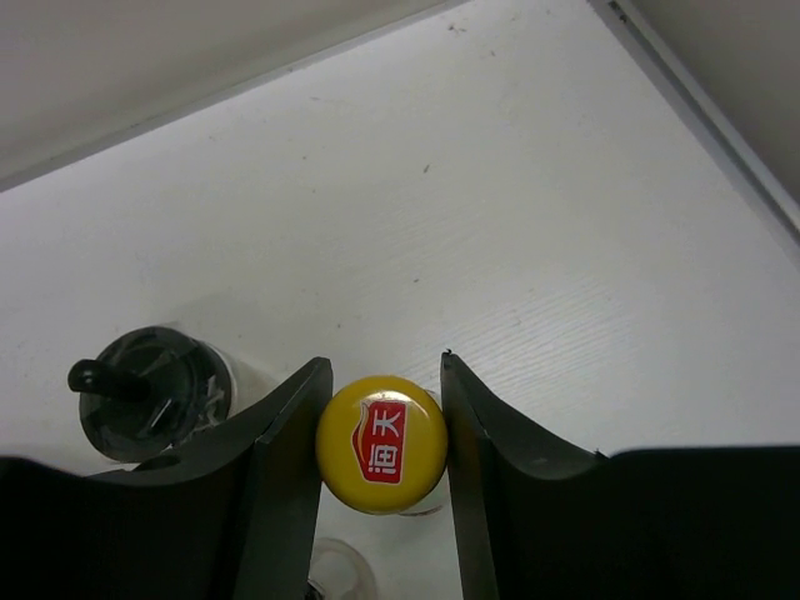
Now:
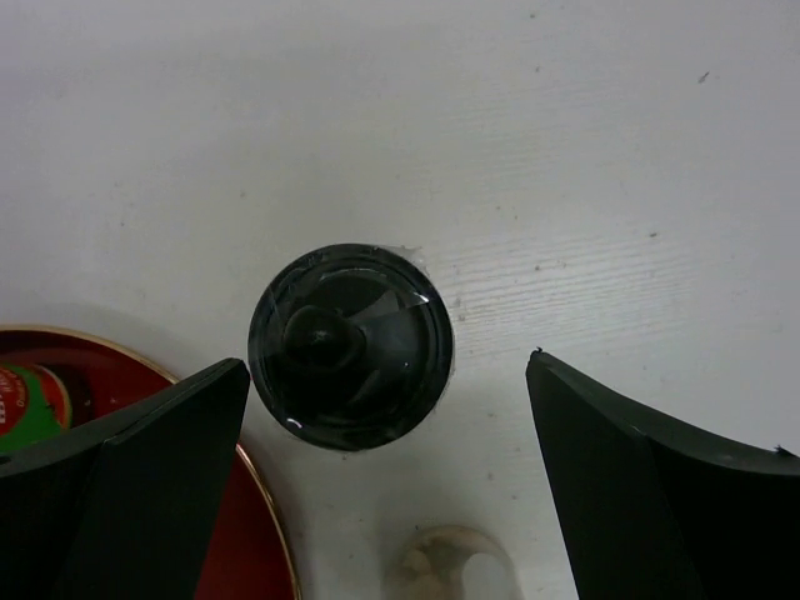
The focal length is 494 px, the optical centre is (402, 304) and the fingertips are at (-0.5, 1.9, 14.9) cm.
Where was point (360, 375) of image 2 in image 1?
[151, 409]
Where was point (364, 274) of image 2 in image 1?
[149, 344]
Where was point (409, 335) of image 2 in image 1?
[182, 378]
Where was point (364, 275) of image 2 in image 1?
[149, 344]
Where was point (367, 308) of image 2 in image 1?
[151, 364]
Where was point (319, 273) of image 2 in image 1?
[121, 351]
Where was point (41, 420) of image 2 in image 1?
out of view
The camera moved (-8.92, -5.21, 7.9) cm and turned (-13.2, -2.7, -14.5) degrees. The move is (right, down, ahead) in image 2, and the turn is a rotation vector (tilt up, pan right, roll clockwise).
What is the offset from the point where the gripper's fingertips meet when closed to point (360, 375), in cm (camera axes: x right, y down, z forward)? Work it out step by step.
Same point in image 1: (151, 409)
Lens distortion: small
With the camera's turn undone = (151, 409) rotated by (13.2, 2.7, 14.5) degrees = (178, 233)
Disparity in x = 178 − 360 = -182 px
Pixels from centre = 178 − 402 = -224 px
Depth = (focal length × move right − pixels from centre × move ahead) / disparity = (494 × (-8.92) − (-224) × 7.9) / (-182) = (-4406.48 − (-1769.6)) / (-182) = -2636.88 / (-182) = 14.5 cm
Right of the camera = (x − centre x) × depth / focal length = (360 − 402) × 14.5 / 494 = -1.2 cm
Down from the camera = (y − centre y) × depth / focal length = (375 − 304) × 14.5 / 494 = 2.1 cm
Offset = (right, down, depth) − fingertips = (-1.2, 2.1, 14.5) − (-0.5, 1.9, 14.9) = (-0.7, 0.2, -0.4) cm
Is that point where the fingertips would close? yes
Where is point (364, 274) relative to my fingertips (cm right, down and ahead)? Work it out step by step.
Same point in image 1: (149, 344)
Lens distortion: small
With the camera's turn undone = (149, 344) rotated by (13.2, 2.7, 14.5) degrees = (185, 169)
Disparity in x = 185 − 364 = -179 px
Pixels from centre = 185 − 402 = -217 px
Depth = (focal length × move right − pixels from centre × move ahead) / disparity = (494 × (-8.92) − (-217) × 7.9) / (-179) = (-4406.48 − (-1714.3)) / (-179) = -2692.18 / (-179) = 15.0 cm
Right of the camera = (x − centre x) × depth / focal length = (364 − 402) × 15.0 / 494 = -1.2 cm
Down from the camera = (y − centre y) × depth / focal length = (274 − 304) × 15.0 / 494 = -0.9 cm
Offset = (right, down, depth) − fingertips = (-1.2, -0.9, 15.0) − (-0.5, 1.9, 14.9) = (-0.7, -2.8, 0.1) cm
Is that point where the fingertips would close? no
